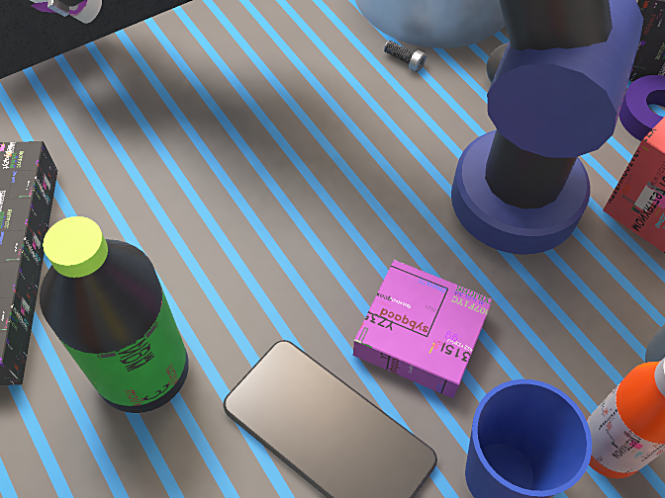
Question: Depth reading at the phone located at (328, 429)? Report lengths in millimeters. A rough figure will do. Spell it out.
Answer: five hundred eighteen millimetres

Question: Depth reading at the box located at (422, 328)? Report lengths in millimeters. A rough figure will do. Spell it out.
Answer: five hundred thirty-six millimetres

Question: Depth reading at the bottle located at (650, 411)? Report lengths in millimeters. A rough figure will do. Spell it out.
Answer: four hundred twenty-six millimetres

Question: Depth reading at point (550, 411)? Report lengths in millimeters. A rough figure will do. Spell it out.
Answer: four hundred sixty-two millimetres

Question: Depth reading at point (175, 359)? Report lengths in millimeters. A rough figure will do. Spell it out.
Answer: five hundred nine millimetres

Question: Depth reading at point (387, 445)? Report lengths in millimeters. A rough figure will do. Spell it out.
Answer: five hundred thirteen millimetres

Question: Tell me the distance between the camera and point (188, 333). Report lengths in millimeters. A rough figure will do. Spell it out.
Answer: five hundred sixty-three millimetres

Question: Give me the range from the camera to point (659, 138). Report lengths in millimeters. A rough figure will do. Spell it out.
Answer: five hundred forty-three millimetres

